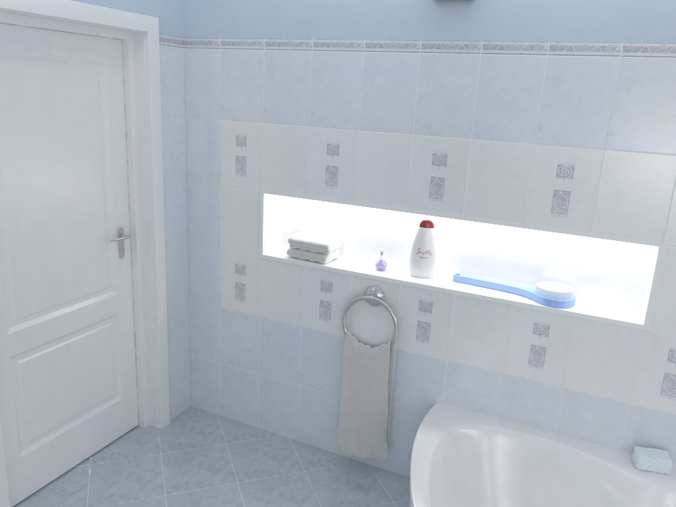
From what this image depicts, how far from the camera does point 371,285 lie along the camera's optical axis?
2.77 m

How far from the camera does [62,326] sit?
2650 mm

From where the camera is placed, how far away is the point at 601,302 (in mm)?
2521

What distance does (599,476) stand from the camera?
7.68 feet

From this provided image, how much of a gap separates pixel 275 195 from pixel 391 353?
994mm

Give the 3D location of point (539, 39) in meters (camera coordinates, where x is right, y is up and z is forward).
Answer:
(0.77, 0.81, 2.23)

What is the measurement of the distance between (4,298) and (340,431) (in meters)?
1.62

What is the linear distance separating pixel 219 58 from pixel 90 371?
1649mm

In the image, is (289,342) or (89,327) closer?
(89,327)

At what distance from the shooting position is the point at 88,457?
2931mm

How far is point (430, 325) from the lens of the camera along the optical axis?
268cm

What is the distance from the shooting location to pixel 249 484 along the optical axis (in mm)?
2793

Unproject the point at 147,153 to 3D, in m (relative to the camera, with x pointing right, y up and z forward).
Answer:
(-0.92, 0.48, 2.83)

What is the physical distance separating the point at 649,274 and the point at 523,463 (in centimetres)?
95

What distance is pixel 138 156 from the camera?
285 cm

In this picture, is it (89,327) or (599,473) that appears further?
(89,327)

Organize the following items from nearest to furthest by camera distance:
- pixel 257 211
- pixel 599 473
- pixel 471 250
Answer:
pixel 599 473 < pixel 471 250 < pixel 257 211

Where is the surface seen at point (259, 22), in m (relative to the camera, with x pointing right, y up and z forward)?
(-0.37, 1.08, 2.72)

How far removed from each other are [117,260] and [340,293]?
1.12 m

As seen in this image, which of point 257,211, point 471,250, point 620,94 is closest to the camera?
point 620,94

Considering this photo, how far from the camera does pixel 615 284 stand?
8.15 ft

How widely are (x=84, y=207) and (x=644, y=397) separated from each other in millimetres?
2530
